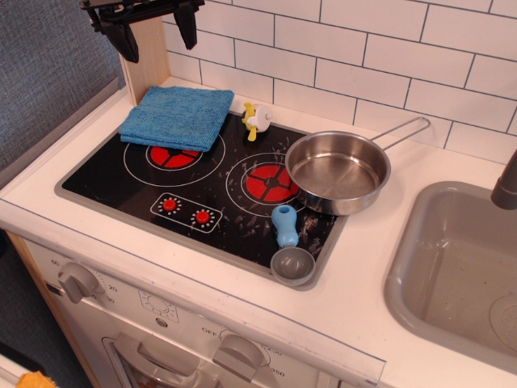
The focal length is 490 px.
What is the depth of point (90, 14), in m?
0.42
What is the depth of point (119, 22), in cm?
43.3
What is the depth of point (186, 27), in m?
0.44
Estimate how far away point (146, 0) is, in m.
0.41
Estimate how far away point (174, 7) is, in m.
0.43
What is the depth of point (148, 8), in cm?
42.9
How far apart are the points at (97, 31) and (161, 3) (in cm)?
6.3
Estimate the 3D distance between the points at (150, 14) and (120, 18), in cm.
2.6
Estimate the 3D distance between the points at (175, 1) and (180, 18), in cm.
1.5
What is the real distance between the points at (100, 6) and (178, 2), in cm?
6.5
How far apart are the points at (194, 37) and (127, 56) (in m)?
0.07
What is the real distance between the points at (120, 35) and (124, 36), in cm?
0.5
